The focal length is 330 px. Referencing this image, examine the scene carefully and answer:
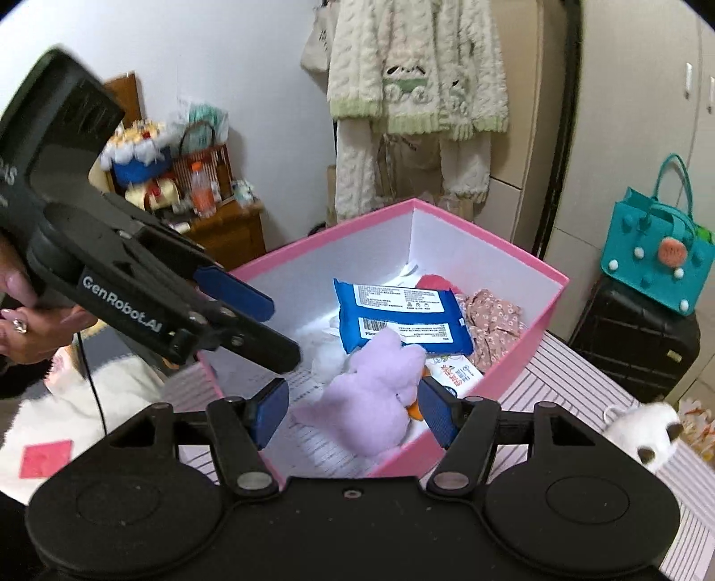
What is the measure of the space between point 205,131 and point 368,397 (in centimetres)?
110.3

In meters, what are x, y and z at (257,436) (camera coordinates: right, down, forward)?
(-0.029, 0.038, 0.094)

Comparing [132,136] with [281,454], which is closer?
[281,454]

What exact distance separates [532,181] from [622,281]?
52.8cm

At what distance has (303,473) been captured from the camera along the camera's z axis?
24.5cm

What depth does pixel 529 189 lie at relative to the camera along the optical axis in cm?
100.2

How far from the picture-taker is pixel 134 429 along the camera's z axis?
0.069m

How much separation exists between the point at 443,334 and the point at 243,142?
120.9 cm

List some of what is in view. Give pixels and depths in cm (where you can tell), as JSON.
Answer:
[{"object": "blue wipes packet", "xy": [402, 317], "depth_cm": 31.0}, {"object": "white plush", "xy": [644, 431]}, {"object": "teal handbag", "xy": [657, 264]}, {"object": "pink box", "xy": [532, 331], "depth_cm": 22.6}, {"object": "pink floral cloth", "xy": [492, 326], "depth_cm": 31.0}, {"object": "purple plush toy", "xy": [371, 398], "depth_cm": 24.9}]

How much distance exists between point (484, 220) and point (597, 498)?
51.47 inches

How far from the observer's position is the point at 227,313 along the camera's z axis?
135mm

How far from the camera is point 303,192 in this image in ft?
4.741

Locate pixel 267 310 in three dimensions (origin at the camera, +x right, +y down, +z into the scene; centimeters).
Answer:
(-5.6, -0.1, 22.1)

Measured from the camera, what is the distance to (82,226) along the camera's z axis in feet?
0.331

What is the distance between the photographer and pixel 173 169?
94.1 centimetres

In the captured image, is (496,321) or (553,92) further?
(553,92)

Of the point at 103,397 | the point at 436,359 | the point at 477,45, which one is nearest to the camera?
the point at 436,359

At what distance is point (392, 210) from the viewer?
1.173 feet
